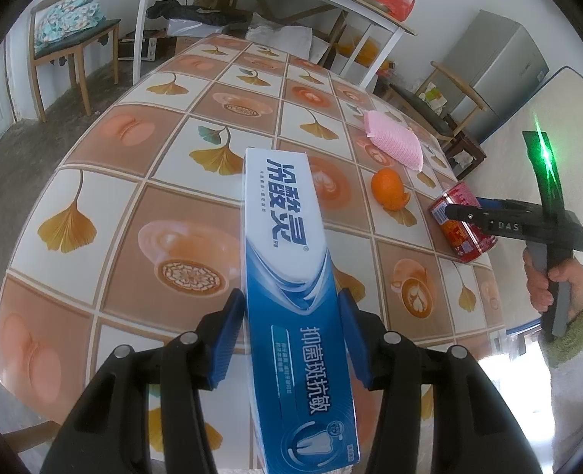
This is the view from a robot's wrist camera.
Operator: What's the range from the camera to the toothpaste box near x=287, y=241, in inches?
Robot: Around 4.9 in
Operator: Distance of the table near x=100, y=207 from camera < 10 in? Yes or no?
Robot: Yes
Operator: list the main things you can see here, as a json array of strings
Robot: ["toothpaste box", "red can", "small orange object", "pink object", "patterned tablecloth", "table", "black grippers", "hand", "chair", "grey cabinet"]
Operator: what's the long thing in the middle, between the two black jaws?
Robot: a blue and white toothpaste box
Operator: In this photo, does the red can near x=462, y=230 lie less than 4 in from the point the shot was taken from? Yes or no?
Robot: No
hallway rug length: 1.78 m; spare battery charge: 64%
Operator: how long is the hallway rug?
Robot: 1.78 m
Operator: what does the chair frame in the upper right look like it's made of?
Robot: wood
